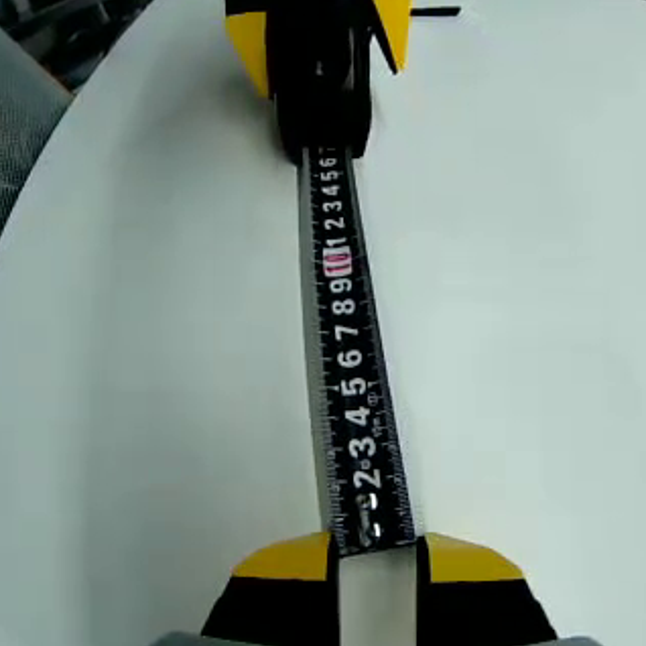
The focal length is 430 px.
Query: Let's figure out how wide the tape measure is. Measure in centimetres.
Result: 2.3 centimeters
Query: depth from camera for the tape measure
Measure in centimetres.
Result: 13.2 centimeters
